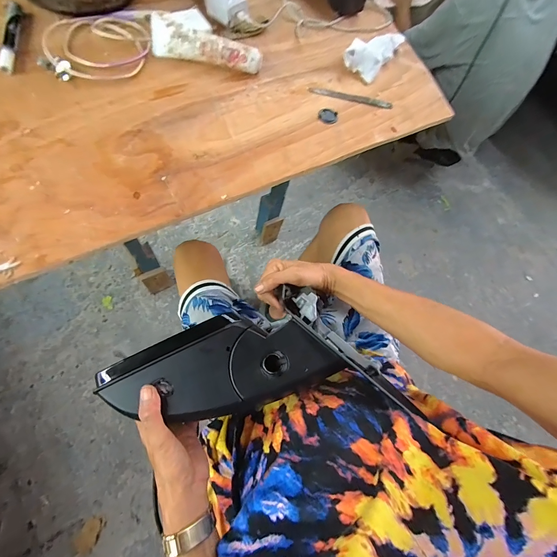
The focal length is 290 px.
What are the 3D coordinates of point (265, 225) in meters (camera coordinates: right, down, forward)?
(-0.048, -0.195, 1.084)

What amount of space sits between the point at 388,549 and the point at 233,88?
0.569 m

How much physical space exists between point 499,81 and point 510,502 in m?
1.331

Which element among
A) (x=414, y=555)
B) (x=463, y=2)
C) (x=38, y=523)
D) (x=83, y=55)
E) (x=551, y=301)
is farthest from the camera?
(x=551, y=301)

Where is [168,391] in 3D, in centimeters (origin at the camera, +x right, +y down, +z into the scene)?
(-12.2, 12.5, 32.5)

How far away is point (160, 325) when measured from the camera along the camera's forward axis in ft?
3.422

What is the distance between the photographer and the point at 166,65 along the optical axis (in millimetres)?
447

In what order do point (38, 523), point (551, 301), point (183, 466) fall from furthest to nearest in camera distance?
point (551, 301), point (38, 523), point (183, 466)

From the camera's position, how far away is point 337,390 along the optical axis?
375 millimetres

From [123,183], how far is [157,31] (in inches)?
10.22

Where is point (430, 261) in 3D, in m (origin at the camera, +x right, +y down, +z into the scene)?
(0.687, -0.077, 1.319)

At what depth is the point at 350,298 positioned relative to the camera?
1.366 ft

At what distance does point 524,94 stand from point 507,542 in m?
1.420

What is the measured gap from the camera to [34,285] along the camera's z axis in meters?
1.001

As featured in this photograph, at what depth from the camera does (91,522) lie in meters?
0.820

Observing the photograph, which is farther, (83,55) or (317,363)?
(83,55)

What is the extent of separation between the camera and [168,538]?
290 mm

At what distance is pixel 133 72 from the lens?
17.19 inches

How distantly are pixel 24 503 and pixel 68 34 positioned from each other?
1.118 meters

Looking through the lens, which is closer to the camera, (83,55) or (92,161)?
(92,161)

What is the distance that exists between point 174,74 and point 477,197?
5.216ft

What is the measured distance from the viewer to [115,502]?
86.1cm

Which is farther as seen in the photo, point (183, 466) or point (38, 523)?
point (38, 523)
